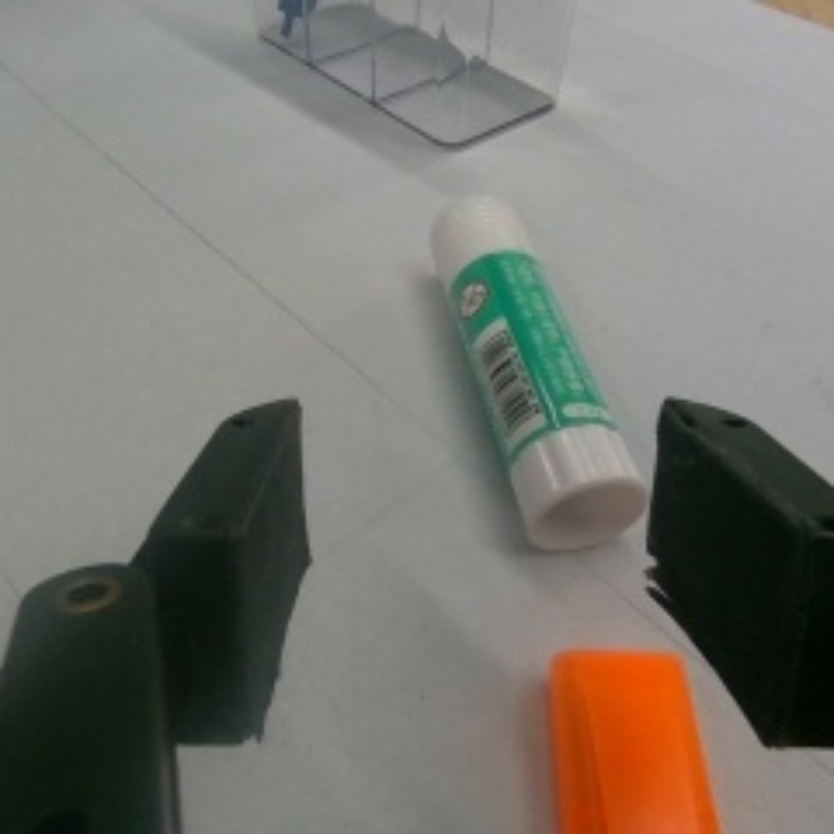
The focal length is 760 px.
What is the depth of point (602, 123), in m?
0.280
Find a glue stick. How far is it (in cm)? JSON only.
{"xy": [522, 356], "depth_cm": 16.6}
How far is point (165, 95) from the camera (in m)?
0.289
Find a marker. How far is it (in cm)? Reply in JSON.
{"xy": [630, 738], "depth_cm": 12.3}
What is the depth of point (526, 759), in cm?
13.5
